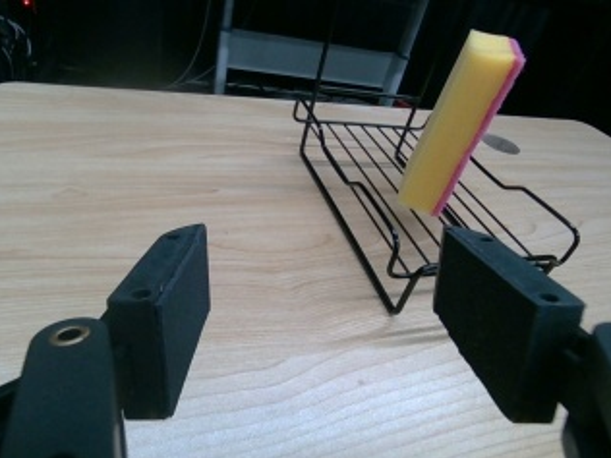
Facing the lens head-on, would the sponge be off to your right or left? left
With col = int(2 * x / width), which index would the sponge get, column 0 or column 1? column 1
